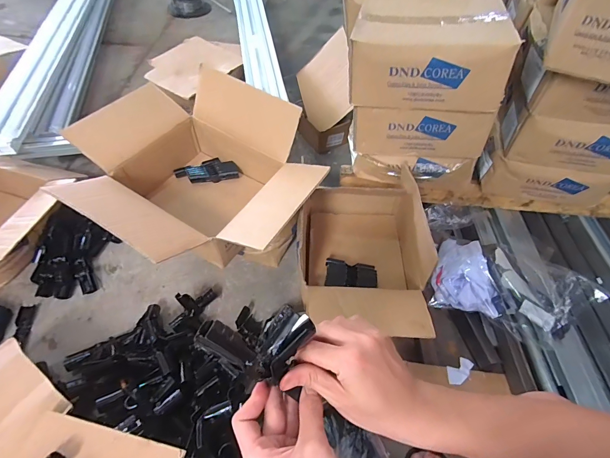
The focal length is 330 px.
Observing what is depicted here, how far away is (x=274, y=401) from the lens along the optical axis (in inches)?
12.96

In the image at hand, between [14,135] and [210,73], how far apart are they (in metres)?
0.62

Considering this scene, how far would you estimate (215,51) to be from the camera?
1.34 metres

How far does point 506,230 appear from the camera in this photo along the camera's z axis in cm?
92.4

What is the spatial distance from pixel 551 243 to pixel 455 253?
0.34 metres

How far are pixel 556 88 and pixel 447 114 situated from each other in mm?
200

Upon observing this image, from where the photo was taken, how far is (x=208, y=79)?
85.0cm

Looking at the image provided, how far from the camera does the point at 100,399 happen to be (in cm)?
68.1

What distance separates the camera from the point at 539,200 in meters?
0.89

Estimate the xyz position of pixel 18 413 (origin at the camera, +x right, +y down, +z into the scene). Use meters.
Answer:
(-0.490, 0.318, 0.597)

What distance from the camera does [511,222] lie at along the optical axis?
931mm

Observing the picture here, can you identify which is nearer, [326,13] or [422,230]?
[422,230]

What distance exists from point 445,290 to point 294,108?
1.877ft

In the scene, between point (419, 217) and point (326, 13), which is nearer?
point (419, 217)

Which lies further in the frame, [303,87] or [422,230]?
[303,87]

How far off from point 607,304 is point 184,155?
1184 millimetres

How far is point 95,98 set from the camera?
1403mm

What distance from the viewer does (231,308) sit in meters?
0.87

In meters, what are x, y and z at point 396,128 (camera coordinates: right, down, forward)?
(0.215, -0.233, 0.757)

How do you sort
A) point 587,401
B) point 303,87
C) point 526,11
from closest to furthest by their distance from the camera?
1. point 587,401
2. point 526,11
3. point 303,87

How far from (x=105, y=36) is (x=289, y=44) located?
35.02 inches

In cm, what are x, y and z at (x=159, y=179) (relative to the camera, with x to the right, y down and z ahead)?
(-38.8, -13.3, 91.9)

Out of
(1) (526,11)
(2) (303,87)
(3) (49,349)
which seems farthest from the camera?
(2) (303,87)
